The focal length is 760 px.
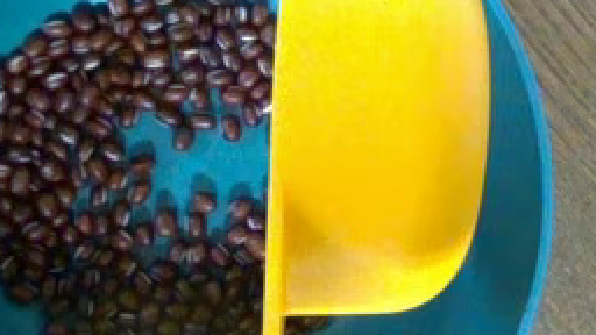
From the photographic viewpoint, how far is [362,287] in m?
0.109

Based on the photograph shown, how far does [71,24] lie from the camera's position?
0.709ft

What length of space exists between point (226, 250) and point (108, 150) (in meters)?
0.046

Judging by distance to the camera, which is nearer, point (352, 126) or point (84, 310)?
point (352, 126)

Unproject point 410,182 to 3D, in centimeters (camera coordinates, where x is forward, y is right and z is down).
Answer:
(10.4, 1.5, 0.2)

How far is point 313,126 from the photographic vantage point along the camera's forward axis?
10.1 centimetres

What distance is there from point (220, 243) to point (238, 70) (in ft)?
0.167

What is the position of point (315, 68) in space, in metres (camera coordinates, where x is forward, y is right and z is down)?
(0.101, 0.002, -0.013)

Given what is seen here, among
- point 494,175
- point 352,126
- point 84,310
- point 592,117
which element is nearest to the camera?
point 352,126

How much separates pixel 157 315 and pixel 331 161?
136 millimetres

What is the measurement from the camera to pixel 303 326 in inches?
8.97

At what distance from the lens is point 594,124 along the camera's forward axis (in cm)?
27.4

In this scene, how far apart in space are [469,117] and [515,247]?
0.078m

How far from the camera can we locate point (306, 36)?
10.2cm

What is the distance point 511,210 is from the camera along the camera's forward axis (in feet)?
0.587

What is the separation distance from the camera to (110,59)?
8.61 inches

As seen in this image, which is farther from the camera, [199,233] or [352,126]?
[199,233]

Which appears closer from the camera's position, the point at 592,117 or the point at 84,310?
the point at 84,310

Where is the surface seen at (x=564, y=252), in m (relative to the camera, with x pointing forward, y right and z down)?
(0.275, 0.096, 0.030)

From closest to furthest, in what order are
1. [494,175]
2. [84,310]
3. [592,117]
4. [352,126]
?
[352,126] → [494,175] → [84,310] → [592,117]

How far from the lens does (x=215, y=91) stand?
8.74 inches

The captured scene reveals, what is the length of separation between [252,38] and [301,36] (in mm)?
120

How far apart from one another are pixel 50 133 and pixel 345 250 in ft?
0.455
